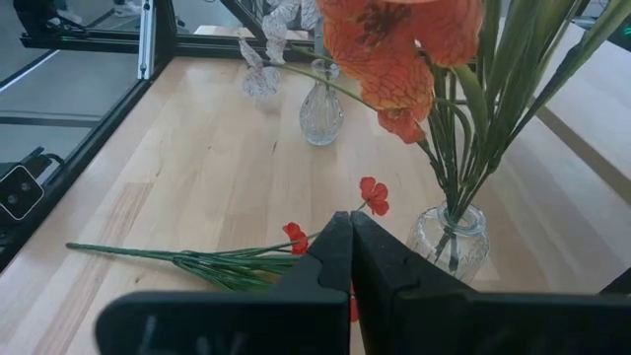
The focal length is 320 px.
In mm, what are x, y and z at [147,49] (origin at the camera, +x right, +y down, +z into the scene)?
(-299, -223, 568)

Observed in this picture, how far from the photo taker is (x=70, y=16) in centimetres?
63.0

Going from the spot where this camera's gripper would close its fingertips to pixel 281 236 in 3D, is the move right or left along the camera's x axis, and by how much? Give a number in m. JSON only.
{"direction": "left", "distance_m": 0.045}

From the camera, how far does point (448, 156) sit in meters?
0.21

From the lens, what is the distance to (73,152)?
40.5cm

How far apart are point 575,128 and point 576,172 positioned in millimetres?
256

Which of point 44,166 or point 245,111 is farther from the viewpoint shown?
point 245,111

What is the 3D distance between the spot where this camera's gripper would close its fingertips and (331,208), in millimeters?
262

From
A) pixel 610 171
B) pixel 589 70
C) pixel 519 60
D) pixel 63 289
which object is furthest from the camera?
pixel 589 70

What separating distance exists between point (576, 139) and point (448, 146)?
0.12m

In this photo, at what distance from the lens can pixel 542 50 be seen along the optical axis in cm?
14.7

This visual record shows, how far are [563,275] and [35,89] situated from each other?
2683mm

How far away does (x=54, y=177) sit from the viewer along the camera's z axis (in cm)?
36.7

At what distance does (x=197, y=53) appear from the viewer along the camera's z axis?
2.105ft

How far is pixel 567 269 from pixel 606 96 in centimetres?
17.4

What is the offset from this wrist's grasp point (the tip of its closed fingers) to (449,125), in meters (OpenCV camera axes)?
(0.070, -0.048, 0.082)

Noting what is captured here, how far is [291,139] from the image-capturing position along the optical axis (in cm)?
46.1

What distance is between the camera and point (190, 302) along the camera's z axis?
0.111 ft

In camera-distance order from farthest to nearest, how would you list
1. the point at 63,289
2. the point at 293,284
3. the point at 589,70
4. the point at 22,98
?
the point at 22,98 > the point at 589,70 > the point at 63,289 > the point at 293,284

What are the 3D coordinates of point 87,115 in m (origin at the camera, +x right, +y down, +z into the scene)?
(-1.291, -0.333, 1.803)

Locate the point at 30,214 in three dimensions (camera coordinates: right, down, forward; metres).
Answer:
(-0.289, 0.041, 0.323)

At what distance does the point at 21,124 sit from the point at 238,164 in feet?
6.57

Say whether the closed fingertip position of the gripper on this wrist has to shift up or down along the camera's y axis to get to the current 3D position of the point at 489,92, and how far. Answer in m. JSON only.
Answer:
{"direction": "up", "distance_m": 0.060}

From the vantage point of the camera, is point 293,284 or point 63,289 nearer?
point 293,284

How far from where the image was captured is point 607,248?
0.35 m

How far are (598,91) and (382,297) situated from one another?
355 millimetres

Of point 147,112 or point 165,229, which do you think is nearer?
point 165,229
